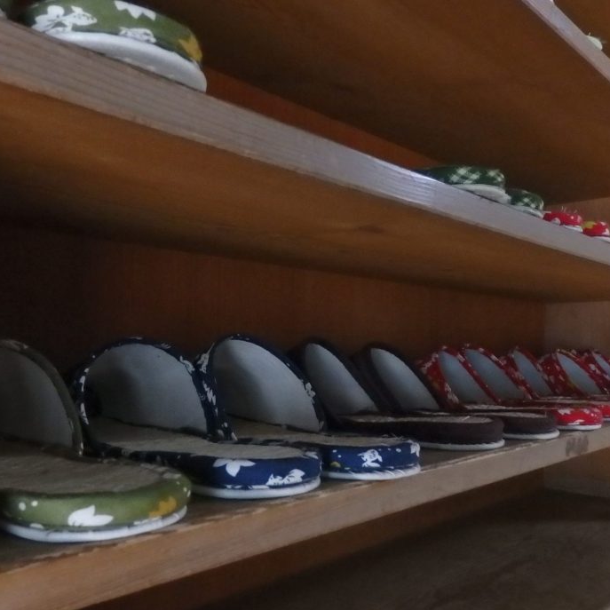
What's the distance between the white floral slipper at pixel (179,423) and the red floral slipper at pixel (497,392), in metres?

0.517 m

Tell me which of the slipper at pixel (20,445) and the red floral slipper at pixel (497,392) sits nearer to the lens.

The slipper

